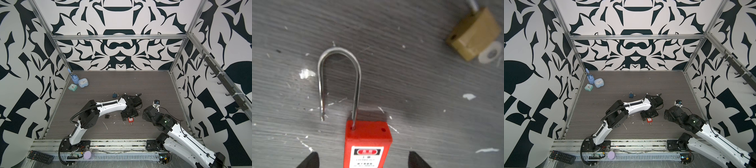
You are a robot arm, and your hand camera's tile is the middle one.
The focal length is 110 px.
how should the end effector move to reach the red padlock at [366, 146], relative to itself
Go 5 mm to the right, 12 mm up and 2 mm forward.
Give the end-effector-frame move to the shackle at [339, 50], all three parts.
It needs 14 mm to the left, 79 mm up and 15 mm forward.
